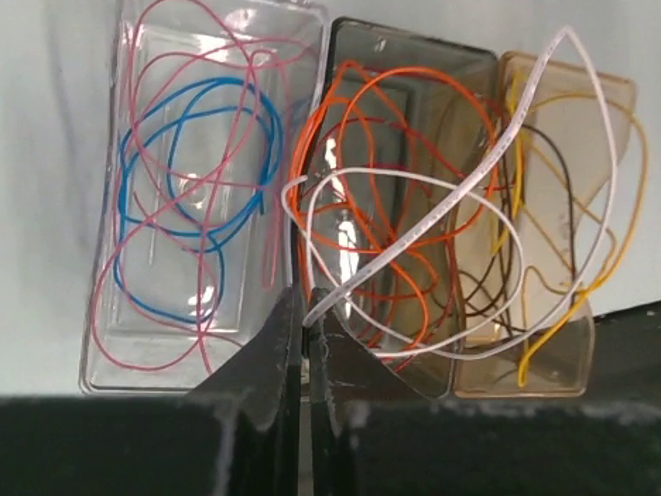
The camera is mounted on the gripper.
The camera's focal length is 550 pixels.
additional distance point x=629, y=174 beyond point x=545, y=397 (mm) = 83
closer one (point x=55, y=171, point x=578, y=355) = point x=55, y=171
point x=178, y=313 camera depth (mm) = 269
camera range to point x=33, y=274 (mm) = 245
